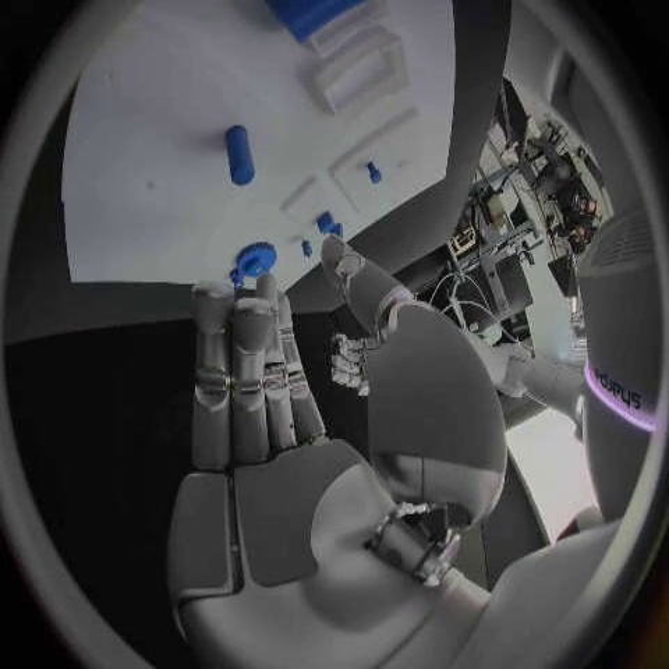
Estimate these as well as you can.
pixel (321, 174) distance from viewpoint	7 inches
point-to-point distance pixel (485, 322)–pixel (186, 219)	60 inches
pixel (190, 201) camera range	5 inches
depth to pixel (291, 173)	6 inches
pixel (208, 241) depth	7 inches
